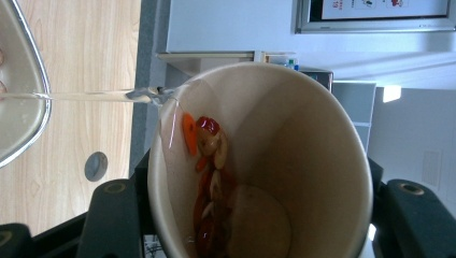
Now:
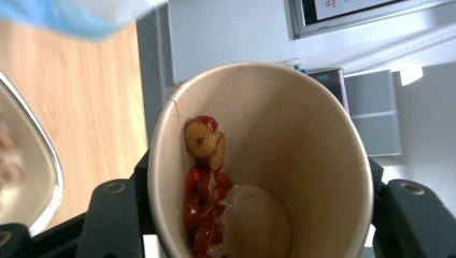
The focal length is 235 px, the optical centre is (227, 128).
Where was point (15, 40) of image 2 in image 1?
out of view
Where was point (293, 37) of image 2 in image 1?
[294, 30]
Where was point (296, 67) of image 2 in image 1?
[291, 61]
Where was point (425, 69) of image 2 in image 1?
[404, 90]
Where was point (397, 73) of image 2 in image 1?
[380, 89]
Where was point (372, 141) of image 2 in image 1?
hidden
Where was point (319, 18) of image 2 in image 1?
[324, 18]
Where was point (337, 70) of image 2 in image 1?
[328, 73]
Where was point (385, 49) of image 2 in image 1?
[376, 63]
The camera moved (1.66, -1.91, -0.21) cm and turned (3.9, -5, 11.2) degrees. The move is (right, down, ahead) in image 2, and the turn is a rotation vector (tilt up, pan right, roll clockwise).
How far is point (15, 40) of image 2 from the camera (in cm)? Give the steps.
Same point in image 1: out of view, so can't triangulate
Estimated depth ≈ 28.0 cm
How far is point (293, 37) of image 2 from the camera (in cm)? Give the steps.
Same point in image 1: (294, 30)
Lens distortion: small
Without the rotation = (294, 30) rotated by (-3.9, 5, -11.2) degrees = (295, 33)
Shift in y = 33 - 37 = -4 px, too small to triangulate
Estimated depth ≈ 138.2 cm
